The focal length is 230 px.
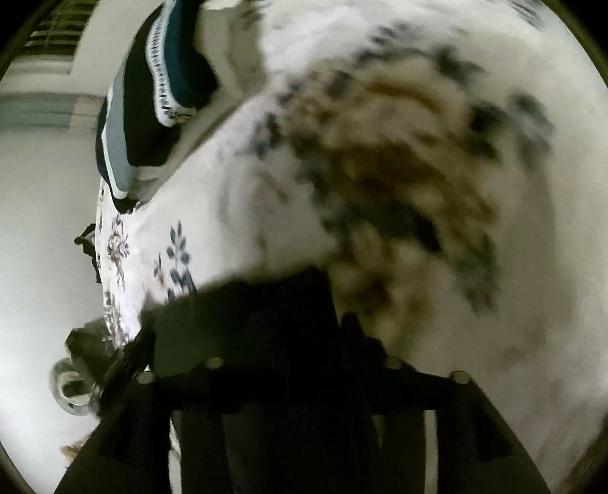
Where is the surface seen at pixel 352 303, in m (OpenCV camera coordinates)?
(0.031, 0.029, 0.143)

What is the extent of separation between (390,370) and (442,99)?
0.156 metres

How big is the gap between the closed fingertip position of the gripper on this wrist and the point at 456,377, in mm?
86

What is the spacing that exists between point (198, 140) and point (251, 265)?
0.164 metres

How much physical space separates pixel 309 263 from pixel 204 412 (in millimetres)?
115

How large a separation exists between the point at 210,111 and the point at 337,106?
13.5 cm

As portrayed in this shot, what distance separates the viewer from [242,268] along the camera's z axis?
0.629 feet

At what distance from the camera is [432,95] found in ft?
0.346

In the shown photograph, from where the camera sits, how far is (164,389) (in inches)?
2.57

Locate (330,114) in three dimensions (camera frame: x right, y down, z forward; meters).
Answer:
(0.019, -0.101, 0.143)

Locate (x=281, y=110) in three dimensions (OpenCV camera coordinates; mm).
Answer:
(-19, -120, 164)

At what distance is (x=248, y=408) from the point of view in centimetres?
6.4

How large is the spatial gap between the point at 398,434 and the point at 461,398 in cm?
2.9

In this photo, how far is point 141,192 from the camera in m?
0.265

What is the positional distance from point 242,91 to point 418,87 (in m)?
0.164

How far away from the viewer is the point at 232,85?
0.174 meters

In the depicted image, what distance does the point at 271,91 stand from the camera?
16.8cm

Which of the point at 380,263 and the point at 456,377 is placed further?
the point at 380,263

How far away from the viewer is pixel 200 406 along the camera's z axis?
63mm

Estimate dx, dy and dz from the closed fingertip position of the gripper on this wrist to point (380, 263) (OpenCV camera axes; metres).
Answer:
(0.044, -0.032, 0.004)

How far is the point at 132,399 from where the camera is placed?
0.183 feet
